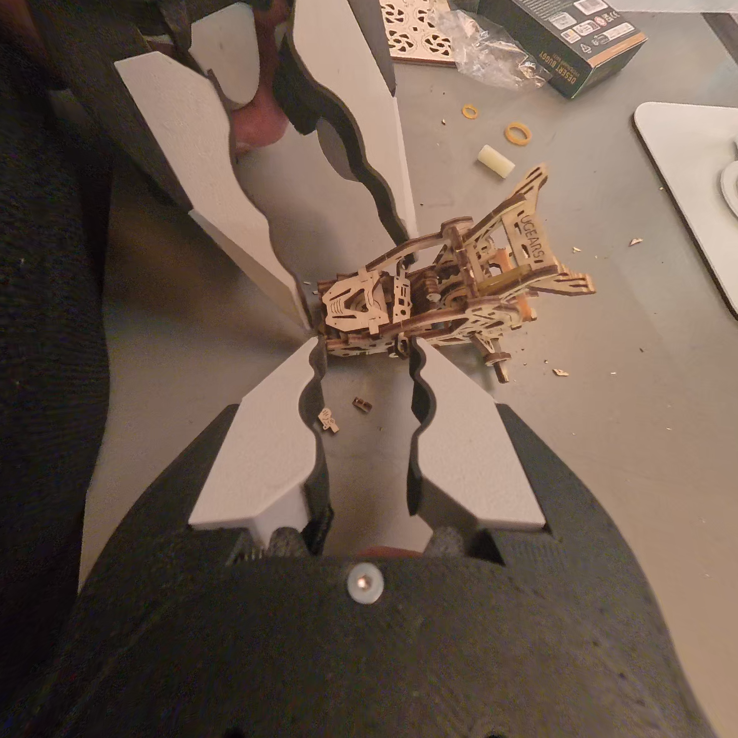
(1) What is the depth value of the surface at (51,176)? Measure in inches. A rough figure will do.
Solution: approx. 4 in
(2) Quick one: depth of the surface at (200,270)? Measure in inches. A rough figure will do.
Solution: approx. 7 in
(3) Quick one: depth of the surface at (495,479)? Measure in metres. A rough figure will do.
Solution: approx. 0.07 m
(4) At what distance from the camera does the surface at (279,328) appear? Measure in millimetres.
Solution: approx. 164 mm
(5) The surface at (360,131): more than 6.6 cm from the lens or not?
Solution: yes
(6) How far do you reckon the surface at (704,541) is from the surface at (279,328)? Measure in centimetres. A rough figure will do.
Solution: approx. 25 cm
